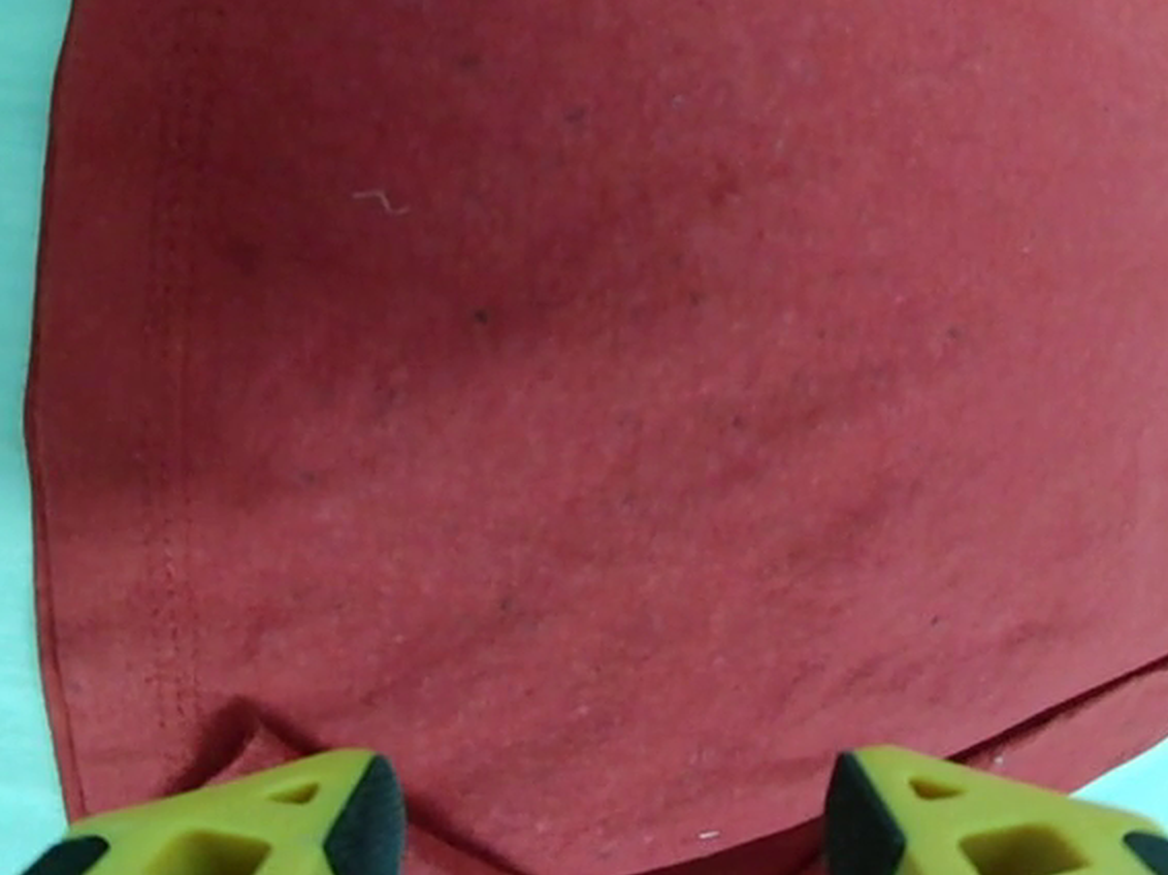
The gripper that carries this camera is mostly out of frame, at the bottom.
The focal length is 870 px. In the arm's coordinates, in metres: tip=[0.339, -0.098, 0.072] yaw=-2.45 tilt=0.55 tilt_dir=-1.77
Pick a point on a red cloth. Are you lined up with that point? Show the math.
Red cloth: at (702, 283)
Where the gripper would land: (431, 618)
Gap right in the picture: about 0.051 m
Gap up in the picture: about 0.057 m
Picture right, in the arm's axes = (cos(yaw), sin(yaw)) = (cos(-2.45), sin(-2.45)) = (-0.770, -0.638)
Picture up, in the arm's axes = (-sin(yaw), cos(yaw)) = (0.638, -0.770)
Move = gap right * picture right + gap up * picture up = 0.051 * (-0.770, -0.638) + 0.057 * (0.638, -0.770) = (-0.003, -0.076) m
Target = tip + move = (0.339, -0.098) + (-0.003, -0.076) = (0.336, -0.174) m
Distance to move = sqrt((-0.003)^2 + (-0.076)^2) = 0.076 m
Lined up (within 0.02 m)? 0.076 >= 0.02, so no
